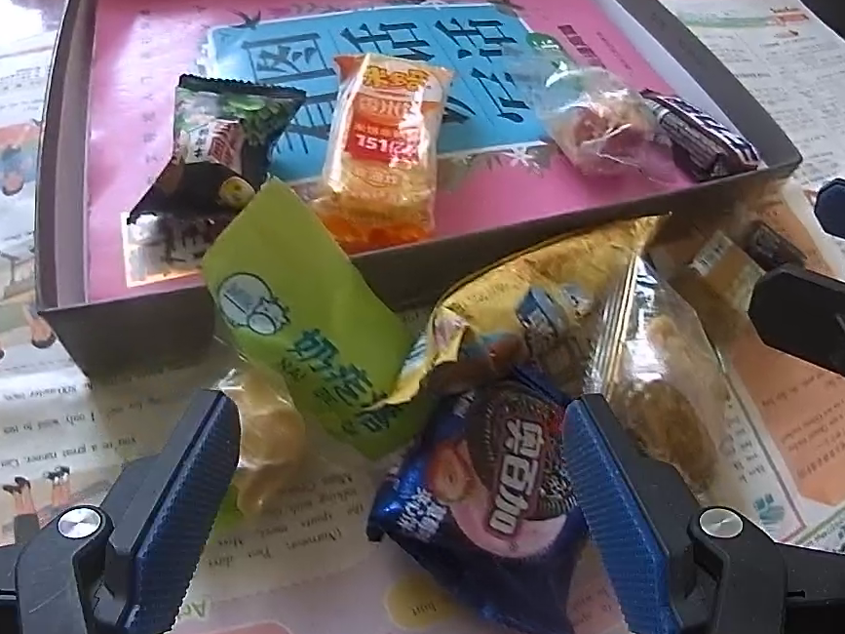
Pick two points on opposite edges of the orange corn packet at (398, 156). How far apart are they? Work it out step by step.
Physical size ≈ 3.8 cm
Edges: (328, 147), (437, 161)
Size in pixels = √((437 − 328)² + (161 − 147)²) = 110 px
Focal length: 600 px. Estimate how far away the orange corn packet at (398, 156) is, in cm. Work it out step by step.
Depth = focal length × physical size / size in pixels = 600 × 3.8 / 110 = 20.7 cm
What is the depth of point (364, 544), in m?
0.16
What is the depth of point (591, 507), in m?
0.09
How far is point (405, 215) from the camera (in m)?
0.19
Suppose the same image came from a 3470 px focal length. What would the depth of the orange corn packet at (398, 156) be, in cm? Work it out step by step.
Depth = focal length × physical size / size in pixels = 3470 × 3.8 / 110 = 119.9 cm
